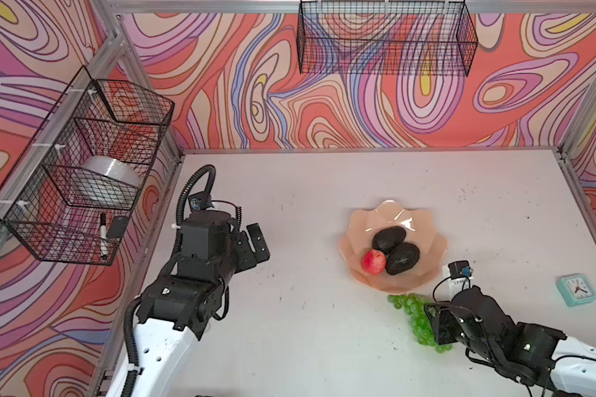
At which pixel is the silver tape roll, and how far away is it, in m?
(115, 167), 0.752 m
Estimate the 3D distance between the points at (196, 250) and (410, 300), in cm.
50.4
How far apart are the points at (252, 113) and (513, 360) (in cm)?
91.0
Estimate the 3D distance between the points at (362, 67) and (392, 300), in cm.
60.1
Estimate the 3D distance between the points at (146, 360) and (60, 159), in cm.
47.7
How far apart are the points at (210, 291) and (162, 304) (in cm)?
5.8
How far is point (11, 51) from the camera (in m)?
0.672
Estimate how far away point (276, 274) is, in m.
0.968
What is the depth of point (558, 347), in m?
0.580
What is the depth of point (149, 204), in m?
1.132
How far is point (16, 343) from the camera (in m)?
0.681
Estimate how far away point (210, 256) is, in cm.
55.4
